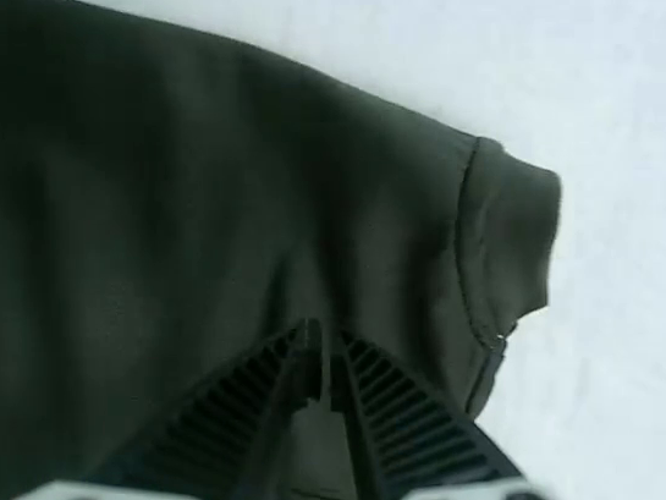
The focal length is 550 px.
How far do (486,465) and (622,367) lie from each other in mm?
133

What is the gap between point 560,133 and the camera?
0.19 m

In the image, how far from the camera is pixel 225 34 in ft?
0.59

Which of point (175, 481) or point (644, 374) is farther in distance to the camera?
point (644, 374)

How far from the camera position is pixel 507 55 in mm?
190

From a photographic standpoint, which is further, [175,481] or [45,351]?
[45,351]

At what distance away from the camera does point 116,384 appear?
0.552 feet

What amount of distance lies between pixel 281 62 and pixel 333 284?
0.07 meters

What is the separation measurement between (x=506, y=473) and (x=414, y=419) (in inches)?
0.74

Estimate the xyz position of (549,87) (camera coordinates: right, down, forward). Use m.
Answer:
(0.075, -0.057, 0.191)

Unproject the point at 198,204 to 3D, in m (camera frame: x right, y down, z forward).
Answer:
(-0.041, -0.014, 0.172)

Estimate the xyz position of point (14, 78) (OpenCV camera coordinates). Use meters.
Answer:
(-0.095, -0.051, 0.169)

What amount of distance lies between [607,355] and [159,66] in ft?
0.58

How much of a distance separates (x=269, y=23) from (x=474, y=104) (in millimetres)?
73

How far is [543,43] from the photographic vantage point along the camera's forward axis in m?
0.19

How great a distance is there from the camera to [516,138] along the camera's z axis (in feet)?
0.62

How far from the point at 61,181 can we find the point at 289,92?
0.242 ft

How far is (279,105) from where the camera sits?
0.573 ft

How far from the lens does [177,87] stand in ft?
0.56

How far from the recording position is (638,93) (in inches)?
7.65
